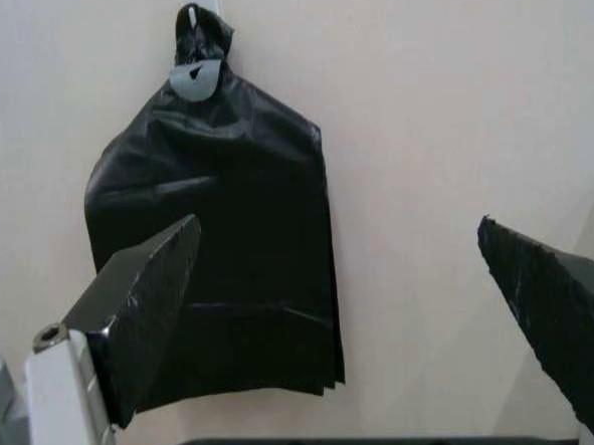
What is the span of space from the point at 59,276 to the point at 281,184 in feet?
1.393

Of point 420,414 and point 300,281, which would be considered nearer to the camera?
point 300,281

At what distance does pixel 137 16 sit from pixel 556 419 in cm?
83.3

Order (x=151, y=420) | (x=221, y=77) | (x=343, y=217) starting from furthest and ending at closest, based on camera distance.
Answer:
(x=151, y=420), (x=343, y=217), (x=221, y=77)

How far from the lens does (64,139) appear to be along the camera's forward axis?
0.501 m

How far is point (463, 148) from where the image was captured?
46.7 cm

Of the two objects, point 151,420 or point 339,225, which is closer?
point 339,225

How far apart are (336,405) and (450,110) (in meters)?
0.410

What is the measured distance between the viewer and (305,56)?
454 mm

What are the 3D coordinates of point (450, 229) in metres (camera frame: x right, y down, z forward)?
(0.235, 0.008, 0.494)

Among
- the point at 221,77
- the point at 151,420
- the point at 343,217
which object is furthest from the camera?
the point at 151,420

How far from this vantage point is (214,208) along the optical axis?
42.2 cm

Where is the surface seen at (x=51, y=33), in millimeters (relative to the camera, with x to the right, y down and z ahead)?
(-352, -203, 467)

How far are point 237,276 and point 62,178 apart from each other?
1.048 feet

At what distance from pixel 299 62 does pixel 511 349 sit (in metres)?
0.486

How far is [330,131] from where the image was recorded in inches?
18.66

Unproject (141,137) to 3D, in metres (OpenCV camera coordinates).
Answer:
(-0.198, -0.081, 0.414)

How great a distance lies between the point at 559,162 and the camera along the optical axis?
462mm

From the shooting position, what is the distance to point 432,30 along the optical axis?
0.436 meters

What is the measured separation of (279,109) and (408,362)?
1.250 ft

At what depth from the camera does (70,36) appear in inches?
18.35

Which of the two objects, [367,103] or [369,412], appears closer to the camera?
[367,103]

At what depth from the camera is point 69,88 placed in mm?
483
